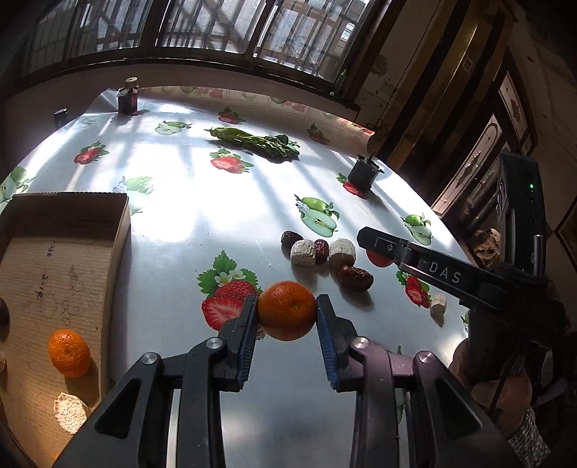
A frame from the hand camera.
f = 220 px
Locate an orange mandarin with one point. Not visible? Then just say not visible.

(286,310)

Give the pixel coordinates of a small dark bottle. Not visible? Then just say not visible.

(127,98)

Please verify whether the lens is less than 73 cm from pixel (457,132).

no

